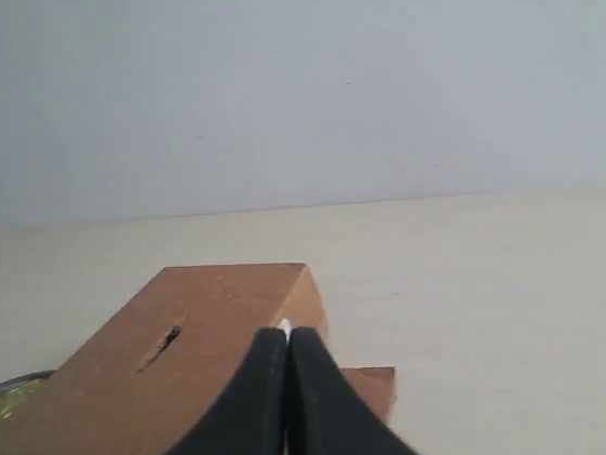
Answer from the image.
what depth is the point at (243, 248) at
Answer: 70.4cm
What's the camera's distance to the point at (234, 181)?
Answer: 80.2cm
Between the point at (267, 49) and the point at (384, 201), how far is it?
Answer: 25.7cm
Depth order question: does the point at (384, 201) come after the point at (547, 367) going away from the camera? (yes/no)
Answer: yes
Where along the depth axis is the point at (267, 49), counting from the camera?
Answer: 68.5cm
